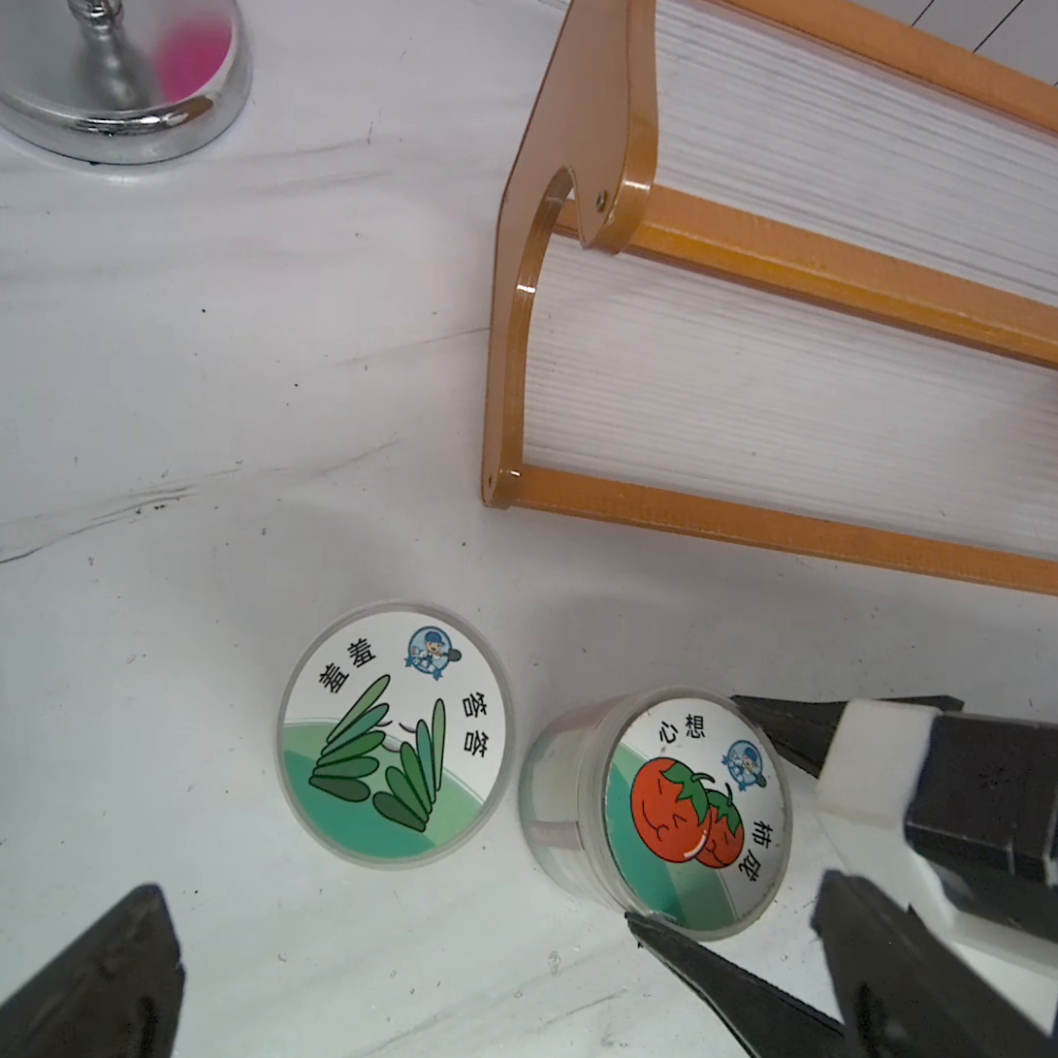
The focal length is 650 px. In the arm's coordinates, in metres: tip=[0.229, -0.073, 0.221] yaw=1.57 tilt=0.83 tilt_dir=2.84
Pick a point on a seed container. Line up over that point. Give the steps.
Seed container: pixel (695, 809)
Going straight down, the gripper lands at: (367, 831)
Error right in the image ≈ 0.117 m
Error up in the image ≈ 0.004 m
Image right, in the arm's axes = (cos(yaw), sin(yaw)) = (cos(1.57), sin(1.57)) = (0.001, 1.000)
Image up, in the arm's axes = (-sin(yaw), cos(yaw)) = (-1.000, 0.001)
Move = error right × image right + error up × image up = 0.117 × (0.001, 1.000) + 0.004 × (-1.000, 0.001) = (-0.004, 0.117) m
New position = tip + move = (0.229, -0.073) + (-0.004, 0.117) = (0.225, 0.044) m
Length of the move = √((-0.004)² + 0.117²) = 0.117 m
Lined up before the move (within 0.02 m)? 0.117 ≥ 0.02, so no
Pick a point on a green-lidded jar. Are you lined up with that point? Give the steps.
Green-lidded jar: pixel (395, 734)
Going straight down, the gripper lands at: (367, 831)
Error right in the image ≈ 0.008 m
Error up in the image ≈ 0.027 m
Image right, in the arm's axes = (cos(yaw), sin(yaw)) = (cos(1.57), sin(1.57)) = (0.001, 1.000)
Image up, in the arm's axes = (-sin(yaw), cos(yaw)) = (-1.000, 0.001)
Move = error right × image right + error up × image up = 0.008 × (0.001, 1.000) + 0.027 × (-1.000, 0.001) = (-0.027, 0.008) m
New position = tip + move = (0.229, -0.073) + (-0.027, 0.008) = (0.202, -0.065) m
Length of the move = √((-0.027)² + 0.008²) = 0.028 m
Lined up (within 0.02 m)? 0.028 ≥ 0.02, so no
